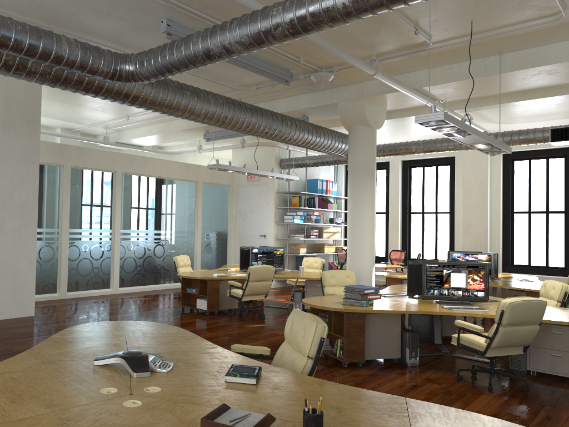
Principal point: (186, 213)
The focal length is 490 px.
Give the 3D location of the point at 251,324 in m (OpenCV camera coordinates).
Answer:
(1.15, 1.95, 8.66)

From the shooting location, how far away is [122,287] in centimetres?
1242

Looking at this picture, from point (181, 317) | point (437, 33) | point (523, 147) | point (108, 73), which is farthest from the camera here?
point (523, 147)

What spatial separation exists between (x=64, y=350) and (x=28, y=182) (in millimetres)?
5834

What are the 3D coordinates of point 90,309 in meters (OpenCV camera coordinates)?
(-1.90, 1.91, 9.76)

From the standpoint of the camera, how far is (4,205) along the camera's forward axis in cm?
860

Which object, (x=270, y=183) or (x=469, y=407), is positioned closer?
(x=469, y=407)

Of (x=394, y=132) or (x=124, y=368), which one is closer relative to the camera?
(x=124, y=368)

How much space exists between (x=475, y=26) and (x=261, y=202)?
850 centimetres

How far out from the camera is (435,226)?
14.9m

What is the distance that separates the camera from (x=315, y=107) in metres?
9.88

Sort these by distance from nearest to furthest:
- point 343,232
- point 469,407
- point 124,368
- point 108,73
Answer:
point 124,368 → point 469,407 → point 108,73 → point 343,232

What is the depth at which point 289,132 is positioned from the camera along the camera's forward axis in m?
9.07

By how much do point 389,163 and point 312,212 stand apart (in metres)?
3.27

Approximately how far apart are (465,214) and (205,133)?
774cm

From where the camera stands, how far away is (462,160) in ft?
45.8

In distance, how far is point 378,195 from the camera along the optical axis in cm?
2148

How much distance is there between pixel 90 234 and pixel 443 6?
27.7 feet

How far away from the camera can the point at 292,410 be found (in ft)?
8.33

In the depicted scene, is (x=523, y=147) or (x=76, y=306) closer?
(x=76, y=306)

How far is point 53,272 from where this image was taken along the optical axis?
36.3 feet

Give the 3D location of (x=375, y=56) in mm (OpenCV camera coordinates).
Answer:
(2991, -2473, 7764)

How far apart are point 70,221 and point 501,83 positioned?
28.8 ft
